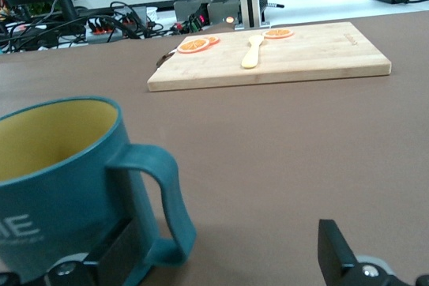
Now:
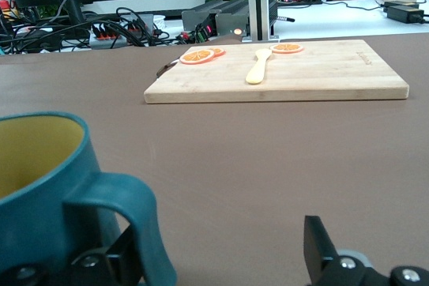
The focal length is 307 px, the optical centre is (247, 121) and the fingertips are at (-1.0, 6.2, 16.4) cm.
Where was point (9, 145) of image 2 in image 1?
[51, 126]
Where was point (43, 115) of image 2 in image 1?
[78, 99]
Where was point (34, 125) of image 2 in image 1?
[72, 107]
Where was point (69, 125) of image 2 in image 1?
[103, 106]
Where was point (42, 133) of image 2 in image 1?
[79, 114]
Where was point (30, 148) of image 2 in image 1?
[68, 128]
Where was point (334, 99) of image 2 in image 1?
[324, 79]
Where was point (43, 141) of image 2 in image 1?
[79, 121]
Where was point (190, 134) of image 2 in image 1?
[194, 117]
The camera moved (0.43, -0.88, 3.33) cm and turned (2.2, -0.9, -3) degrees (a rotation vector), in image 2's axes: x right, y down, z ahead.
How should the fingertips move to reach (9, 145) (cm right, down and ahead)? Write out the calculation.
In image 1: (51, 126)
Lens distortion: small
Corrected for the turn = (51, 126) rotated by (-2.2, 0.9, 3) degrees = (57, 128)
Disparity in x = 57 - 9 = 48 px
Pixels from centre = 57 - 247 = -190 px
Depth = (focal length * move right - pixels from centre * move ahead) / disparity = (307 * 0.43 - (-190) * 3.33) / 48 = (132.01 - (-632.7)) / 48 = 764.71 / 48 = 15.9 cm
Right of the camera: about -12.5 cm
Down from the camera: about 1.3 cm
From the fingertips = (right, down, depth) - fingertips = (-12.5, 1.3, 15.9) - (-1.0, 6.2, 16.4) = (-11.5, -4.9, -0.5) cm
Between the fingers? no
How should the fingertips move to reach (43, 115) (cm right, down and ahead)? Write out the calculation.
In image 1: (78, 99)
Lens distortion: small
Corrected for the turn = (78, 99) rotated by (-2.2, 0.9, 3) degrees = (86, 102)
Disparity in x = 86 - 43 = 43 px
Pixels from centre = 86 - 247 = -161 px
Depth = (focal length * move right - pixels from centre * move ahead) / disparity = (307 * 0.43 - (-161) * 3.33) / 43 = (132.01 - (-536.13)) / 43 = 668.14 / 43 = 15.5 cm
Right of the camera = (x - centre x) * depth / focal length = (43 - 247) * 15.5 / 307 = -10.3 cm
Down from the camera = (y - centre y) * depth / focal length = (115 - 121) * 15.5 / 307 = -0.3 cm
From the fingertips = (right, down, depth) - fingertips = (-10.3, -0.3, 15.5) - (-1.0, 6.2, 16.4) = (-9.3, -6.5, -0.9) cm
Between the fingers? no
